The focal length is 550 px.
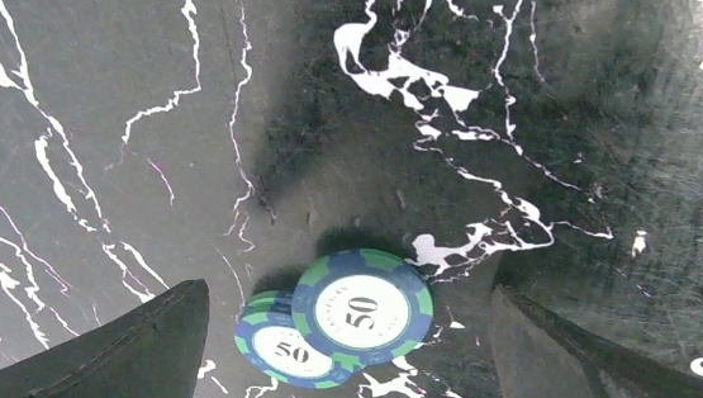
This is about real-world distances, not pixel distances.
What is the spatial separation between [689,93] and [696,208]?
0.093ft

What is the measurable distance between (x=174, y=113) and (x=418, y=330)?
88 mm

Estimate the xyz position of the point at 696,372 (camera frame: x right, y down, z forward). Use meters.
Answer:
(0.095, 0.048, 0.147)

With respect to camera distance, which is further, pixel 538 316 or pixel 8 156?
pixel 8 156

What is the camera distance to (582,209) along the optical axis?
0.404 feet

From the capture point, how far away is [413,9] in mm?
105

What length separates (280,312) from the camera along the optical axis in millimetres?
162

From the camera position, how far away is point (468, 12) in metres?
0.103

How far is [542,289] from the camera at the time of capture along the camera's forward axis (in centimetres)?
14.2

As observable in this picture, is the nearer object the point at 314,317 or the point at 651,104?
the point at 651,104

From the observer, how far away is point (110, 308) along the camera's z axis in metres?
0.205

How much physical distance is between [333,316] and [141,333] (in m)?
0.063

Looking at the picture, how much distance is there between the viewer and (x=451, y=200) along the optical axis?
131mm

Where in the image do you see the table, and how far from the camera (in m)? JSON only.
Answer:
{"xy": [81, 72], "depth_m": 0.135}

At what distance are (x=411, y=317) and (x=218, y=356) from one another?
91 millimetres

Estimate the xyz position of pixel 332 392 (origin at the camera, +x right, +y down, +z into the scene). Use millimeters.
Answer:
(-7, 73, 203)

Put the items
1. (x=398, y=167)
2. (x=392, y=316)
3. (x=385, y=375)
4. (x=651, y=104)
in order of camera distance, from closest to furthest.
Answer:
(x=651, y=104)
(x=398, y=167)
(x=392, y=316)
(x=385, y=375)

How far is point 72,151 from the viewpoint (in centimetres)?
15.4
